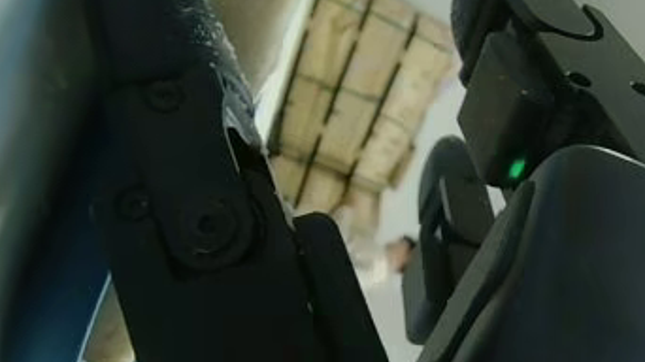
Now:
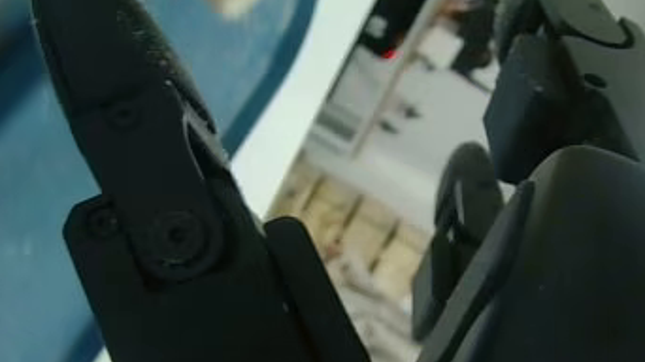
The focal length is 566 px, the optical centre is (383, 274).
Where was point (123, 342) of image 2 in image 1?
on the gripper
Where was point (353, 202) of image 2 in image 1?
out of view
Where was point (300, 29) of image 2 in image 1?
out of view
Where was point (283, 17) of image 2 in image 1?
out of view
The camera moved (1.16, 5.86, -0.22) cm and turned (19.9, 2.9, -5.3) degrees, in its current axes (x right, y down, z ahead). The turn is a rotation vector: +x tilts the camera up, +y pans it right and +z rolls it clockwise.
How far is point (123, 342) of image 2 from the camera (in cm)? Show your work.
In image 1: it moves with the camera, so can't triangulate
Estimated depth ≈ 7.2 cm
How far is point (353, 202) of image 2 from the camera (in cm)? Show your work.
In image 1: out of view, so can't triangulate
Estimated depth ≈ 390.7 cm
